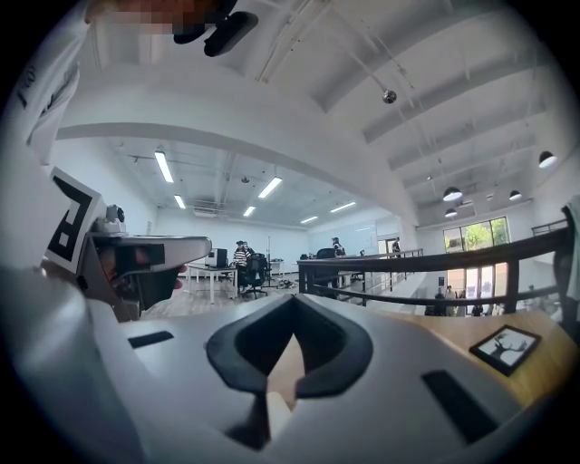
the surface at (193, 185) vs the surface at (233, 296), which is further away The more distant is the surface at (193, 185).
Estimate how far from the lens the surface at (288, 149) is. Maybe 1.47m.
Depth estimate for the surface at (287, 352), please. 0.35m, roughly.
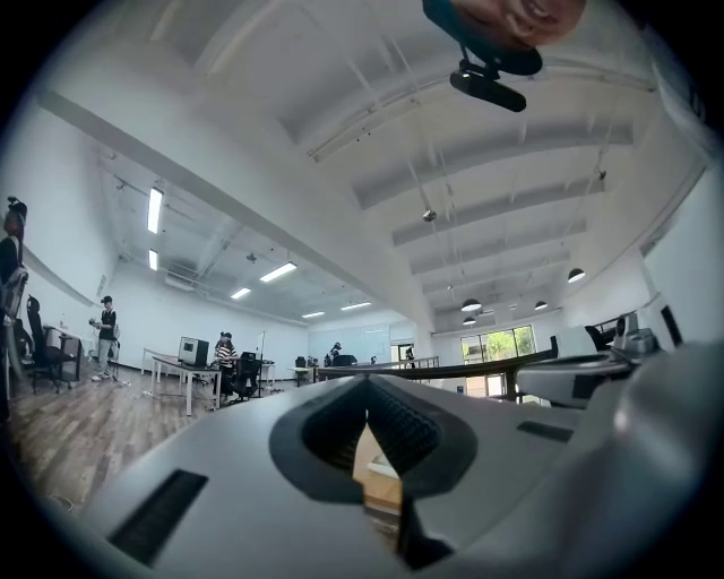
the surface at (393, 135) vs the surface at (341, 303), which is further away The more distant is the surface at (341, 303).
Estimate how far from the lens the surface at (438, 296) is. Maybe 6.27m.
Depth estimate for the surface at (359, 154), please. 2.05m, roughly.
